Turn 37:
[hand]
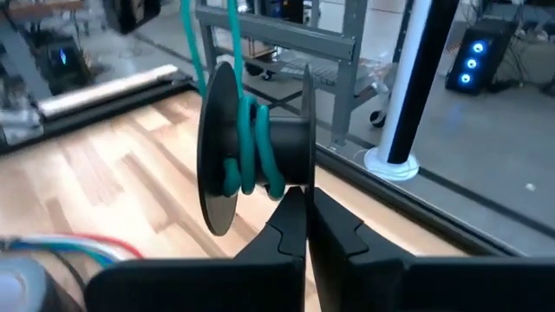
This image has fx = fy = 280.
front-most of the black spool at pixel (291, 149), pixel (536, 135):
The black spool at pixel (291, 149)
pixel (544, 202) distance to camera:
138 cm
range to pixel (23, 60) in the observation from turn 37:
167 cm
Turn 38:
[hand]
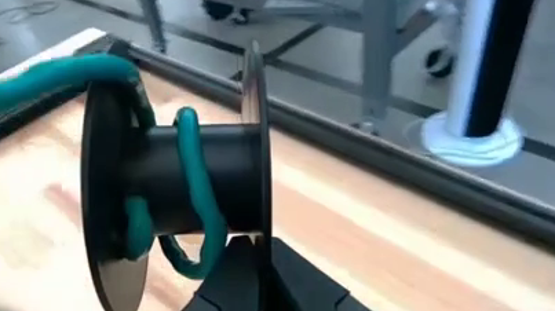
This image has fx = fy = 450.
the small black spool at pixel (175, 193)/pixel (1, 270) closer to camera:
The small black spool at pixel (175, 193)
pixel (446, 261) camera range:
33 cm
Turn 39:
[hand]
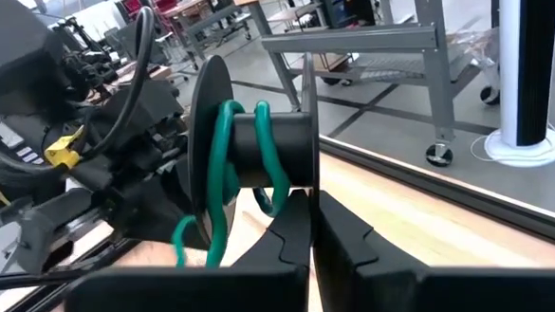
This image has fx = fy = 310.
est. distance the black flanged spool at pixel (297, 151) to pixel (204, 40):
559 cm
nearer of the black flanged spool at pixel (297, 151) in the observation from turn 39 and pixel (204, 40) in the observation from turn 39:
The black flanged spool at pixel (297, 151) in the observation from turn 39
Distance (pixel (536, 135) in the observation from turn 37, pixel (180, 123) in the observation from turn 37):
232 cm
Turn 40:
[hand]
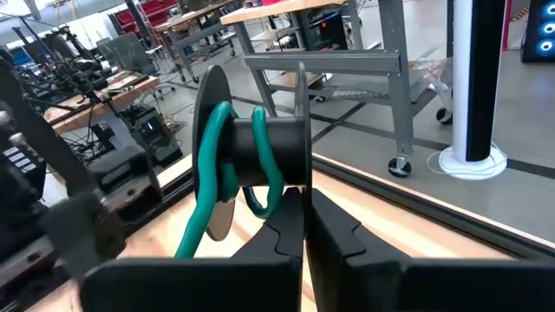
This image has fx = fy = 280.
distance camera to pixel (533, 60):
205 cm
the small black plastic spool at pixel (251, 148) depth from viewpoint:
12 cm
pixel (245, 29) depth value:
200 cm
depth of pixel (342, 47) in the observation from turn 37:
119 cm
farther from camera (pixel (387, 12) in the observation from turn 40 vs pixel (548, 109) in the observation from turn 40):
Pixel (548, 109) in the observation from turn 40
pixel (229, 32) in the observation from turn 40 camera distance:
528 cm
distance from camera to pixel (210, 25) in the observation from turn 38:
262 cm
